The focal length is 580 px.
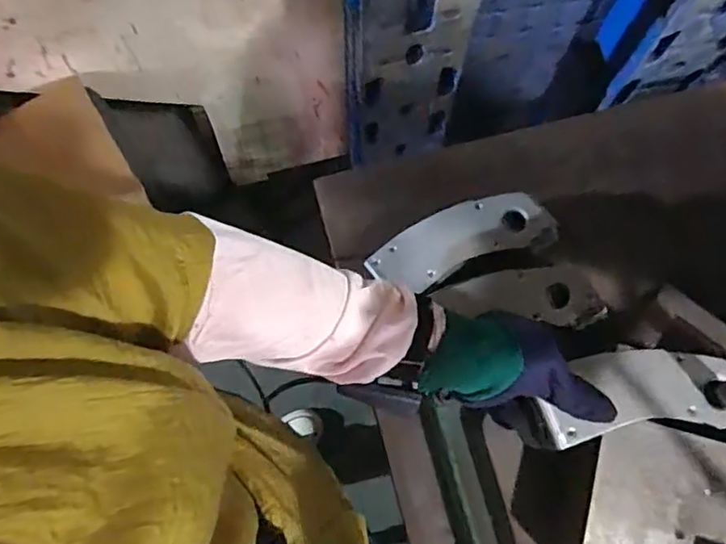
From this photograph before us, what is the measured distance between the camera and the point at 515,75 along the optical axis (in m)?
1.06

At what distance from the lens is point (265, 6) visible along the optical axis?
2.853 feet

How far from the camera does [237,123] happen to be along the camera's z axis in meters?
1.13

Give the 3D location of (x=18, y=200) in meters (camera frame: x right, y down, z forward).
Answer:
(-0.158, -0.033, 0.269)

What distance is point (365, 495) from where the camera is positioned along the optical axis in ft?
4.18

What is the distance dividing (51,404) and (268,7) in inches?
31.37

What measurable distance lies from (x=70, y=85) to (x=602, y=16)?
32.88 inches

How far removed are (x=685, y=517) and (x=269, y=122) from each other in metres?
0.95

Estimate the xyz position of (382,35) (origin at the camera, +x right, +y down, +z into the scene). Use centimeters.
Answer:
(2.3, -28.5, 70.5)

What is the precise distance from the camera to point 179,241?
1.101 feet

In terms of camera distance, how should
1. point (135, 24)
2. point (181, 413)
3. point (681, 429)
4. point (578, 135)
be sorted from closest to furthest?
1. point (181, 413)
2. point (681, 429)
3. point (578, 135)
4. point (135, 24)

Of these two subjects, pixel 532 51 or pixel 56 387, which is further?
pixel 532 51

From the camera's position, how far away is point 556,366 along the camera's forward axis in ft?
1.43

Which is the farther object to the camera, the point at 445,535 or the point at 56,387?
the point at 445,535

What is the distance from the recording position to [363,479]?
4.208 feet

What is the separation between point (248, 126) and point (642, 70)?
701 millimetres

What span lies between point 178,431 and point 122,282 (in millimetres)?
93

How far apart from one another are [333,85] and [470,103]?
269mm

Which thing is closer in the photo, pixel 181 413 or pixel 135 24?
pixel 181 413

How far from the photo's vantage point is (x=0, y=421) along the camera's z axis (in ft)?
0.65

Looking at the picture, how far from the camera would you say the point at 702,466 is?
1.483 feet

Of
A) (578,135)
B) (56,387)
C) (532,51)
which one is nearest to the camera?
(56,387)

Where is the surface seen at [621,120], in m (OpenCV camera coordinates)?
(0.310, -0.182, 0.697)
